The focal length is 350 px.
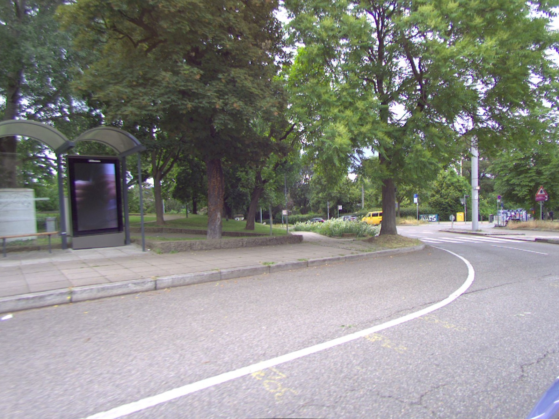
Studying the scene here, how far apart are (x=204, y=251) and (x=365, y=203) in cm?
5229

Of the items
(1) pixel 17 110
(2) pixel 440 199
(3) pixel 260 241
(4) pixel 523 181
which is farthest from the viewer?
(2) pixel 440 199

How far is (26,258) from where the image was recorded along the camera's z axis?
24.7 feet

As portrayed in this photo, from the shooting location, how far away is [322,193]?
55.2 metres

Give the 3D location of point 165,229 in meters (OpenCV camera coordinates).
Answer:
(-6.09, 1.02, 18.82)

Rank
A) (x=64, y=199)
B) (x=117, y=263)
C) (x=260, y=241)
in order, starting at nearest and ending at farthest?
(x=117, y=263)
(x=64, y=199)
(x=260, y=241)

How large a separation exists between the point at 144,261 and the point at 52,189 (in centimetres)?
348

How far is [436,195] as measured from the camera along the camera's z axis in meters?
44.4

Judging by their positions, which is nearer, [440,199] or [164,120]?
[164,120]

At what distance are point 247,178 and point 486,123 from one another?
1388cm

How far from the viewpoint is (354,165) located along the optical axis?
35.1 ft

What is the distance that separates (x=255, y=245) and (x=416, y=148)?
5.43 metres

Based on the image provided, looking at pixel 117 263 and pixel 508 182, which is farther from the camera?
pixel 508 182

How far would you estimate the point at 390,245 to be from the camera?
36.4ft

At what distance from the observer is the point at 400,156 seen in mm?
11539

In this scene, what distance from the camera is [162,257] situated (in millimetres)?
7860

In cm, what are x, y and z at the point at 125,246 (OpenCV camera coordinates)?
(-407, 95, 935)

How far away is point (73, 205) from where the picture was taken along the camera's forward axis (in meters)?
8.85

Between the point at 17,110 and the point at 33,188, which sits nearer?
the point at 33,188

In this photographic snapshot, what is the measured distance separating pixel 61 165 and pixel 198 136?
3.49m

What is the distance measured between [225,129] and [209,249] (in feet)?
10.1

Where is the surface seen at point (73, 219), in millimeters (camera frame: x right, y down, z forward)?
(-5168, 239, 8880)

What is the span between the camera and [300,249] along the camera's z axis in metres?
9.68
